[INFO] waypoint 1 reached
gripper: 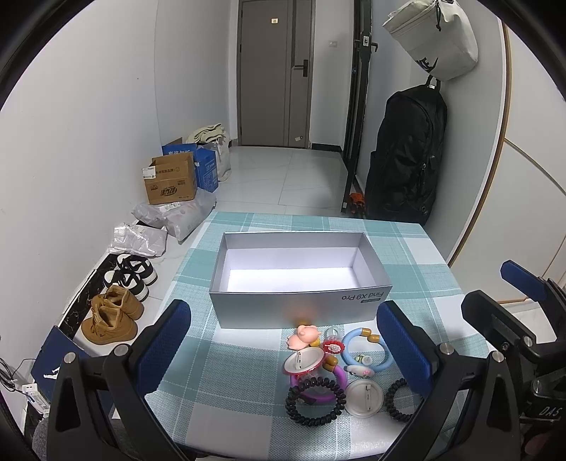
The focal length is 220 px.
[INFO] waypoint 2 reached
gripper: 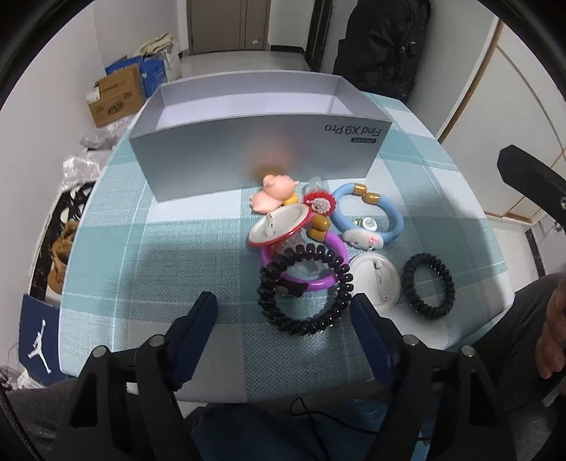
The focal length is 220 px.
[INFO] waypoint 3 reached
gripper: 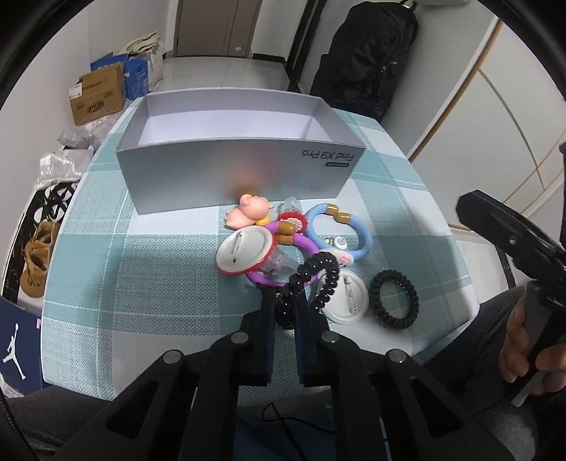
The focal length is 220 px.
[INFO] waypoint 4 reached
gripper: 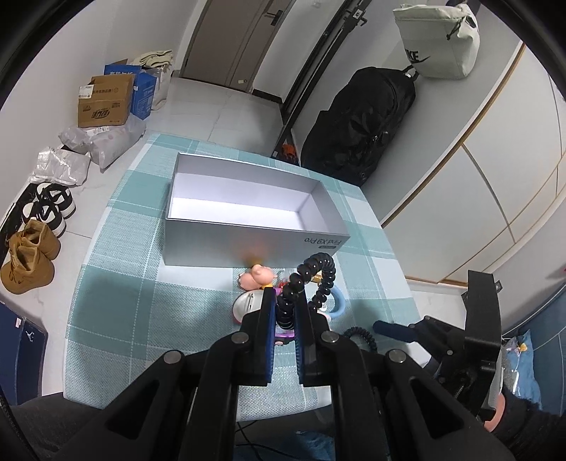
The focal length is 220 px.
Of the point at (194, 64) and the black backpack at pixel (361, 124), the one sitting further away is the point at (194, 64).
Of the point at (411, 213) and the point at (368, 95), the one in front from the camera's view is the point at (368, 95).
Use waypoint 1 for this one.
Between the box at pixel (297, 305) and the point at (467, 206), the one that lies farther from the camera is the point at (467, 206).
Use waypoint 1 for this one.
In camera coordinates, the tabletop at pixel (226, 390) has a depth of 168 mm.
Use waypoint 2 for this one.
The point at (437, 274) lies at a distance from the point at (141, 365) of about 194 mm.
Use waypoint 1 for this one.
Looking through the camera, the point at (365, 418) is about 143 mm away.
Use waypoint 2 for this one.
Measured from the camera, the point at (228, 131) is 115 mm away.
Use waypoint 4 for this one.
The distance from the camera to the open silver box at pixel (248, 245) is 191 mm.
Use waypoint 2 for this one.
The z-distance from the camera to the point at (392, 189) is 182 mm.
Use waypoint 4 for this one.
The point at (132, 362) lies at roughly 119 mm from the camera.
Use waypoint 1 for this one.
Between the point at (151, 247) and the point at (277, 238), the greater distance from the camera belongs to the point at (151, 247).
